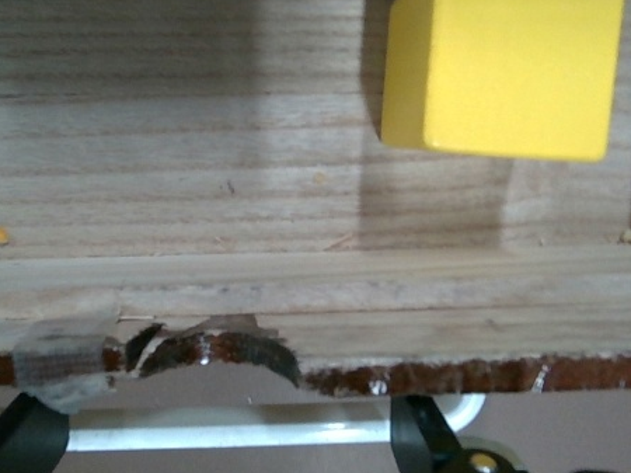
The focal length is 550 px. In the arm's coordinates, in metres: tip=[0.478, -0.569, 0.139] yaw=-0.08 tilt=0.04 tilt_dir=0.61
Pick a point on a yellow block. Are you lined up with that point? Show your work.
Yellow block: pixel (505, 45)
Spot straight below the gripper: (234, 363)
Error right in the image ≈ 0.077 m
Error up in the image ≈ 0.102 m
Image right, in the arm's axes = (cos(yaw), sin(yaw)) = (cos(-0.08), sin(-0.08)) = (0.997, -0.080)
Image up, in the arm's axes = (-sin(yaw), cos(yaw)) = (0.080, 0.997)
Move = error right × image right + error up × image up = 0.077 × (0.997, -0.080) + 0.102 × (0.080, 0.997) = (0.085, 0.096) m
Goal = tip + move = (0.478, -0.569) + (0.085, 0.096) = (0.563, -0.473) m
Length of the move = √(0.085² + 0.096²) = 0.128 m
Lined up (within 0.02 m)? 0.128 ≥ 0.02, so no
